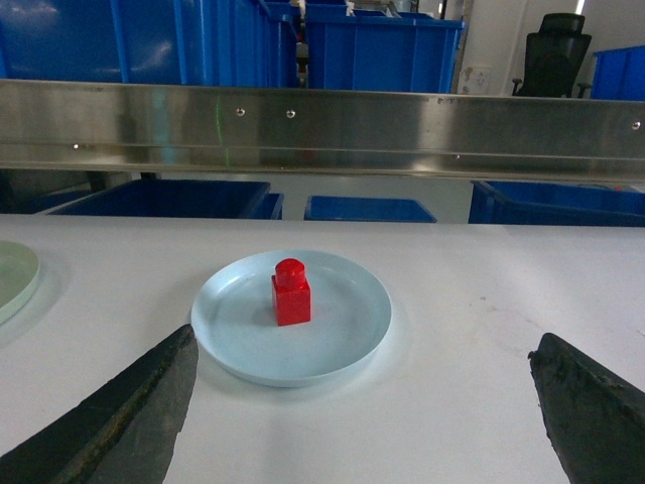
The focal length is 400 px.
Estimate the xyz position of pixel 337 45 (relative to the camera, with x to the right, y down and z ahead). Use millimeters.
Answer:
(12, -448, 881)

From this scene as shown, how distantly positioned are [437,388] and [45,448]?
29.6cm

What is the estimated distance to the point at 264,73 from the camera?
79.3 cm

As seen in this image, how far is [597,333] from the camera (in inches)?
15.03

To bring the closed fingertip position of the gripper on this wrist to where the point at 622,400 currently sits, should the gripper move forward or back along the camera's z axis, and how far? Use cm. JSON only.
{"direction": "back", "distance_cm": 2.5}

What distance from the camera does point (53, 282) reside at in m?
0.415

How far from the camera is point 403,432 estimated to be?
0.930 feet

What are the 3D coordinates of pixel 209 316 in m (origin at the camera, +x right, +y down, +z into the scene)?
(-0.113, 0.061, 0.370)

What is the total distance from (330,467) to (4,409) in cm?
24.0

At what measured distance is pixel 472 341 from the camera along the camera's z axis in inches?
14.37

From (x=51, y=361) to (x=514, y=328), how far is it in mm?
411

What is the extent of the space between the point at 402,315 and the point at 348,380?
10.0 centimetres

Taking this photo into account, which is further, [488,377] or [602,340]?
[602,340]

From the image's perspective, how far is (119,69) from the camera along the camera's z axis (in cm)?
42.8

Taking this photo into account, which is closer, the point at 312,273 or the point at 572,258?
the point at 312,273

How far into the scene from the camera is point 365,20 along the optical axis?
33.68 inches

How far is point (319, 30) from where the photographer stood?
880 mm

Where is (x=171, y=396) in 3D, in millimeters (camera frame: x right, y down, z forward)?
(-33, 30, 83)

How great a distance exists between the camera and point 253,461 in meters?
0.263

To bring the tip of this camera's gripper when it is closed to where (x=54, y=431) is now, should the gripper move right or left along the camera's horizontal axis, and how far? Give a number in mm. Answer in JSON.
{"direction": "left", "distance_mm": 54}

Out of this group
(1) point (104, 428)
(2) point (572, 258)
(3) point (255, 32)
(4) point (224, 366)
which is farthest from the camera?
(3) point (255, 32)

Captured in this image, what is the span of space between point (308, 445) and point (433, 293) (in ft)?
0.705

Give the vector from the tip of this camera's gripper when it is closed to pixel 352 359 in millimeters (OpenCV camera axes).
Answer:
(8, 69, 233)

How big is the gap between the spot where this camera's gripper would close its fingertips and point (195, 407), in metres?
0.243

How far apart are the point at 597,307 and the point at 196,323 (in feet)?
1.312

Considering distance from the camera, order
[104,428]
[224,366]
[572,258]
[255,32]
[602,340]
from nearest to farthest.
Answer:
1. [104,428]
2. [224,366]
3. [602,340]
4. [572,258]
5. [255,32]
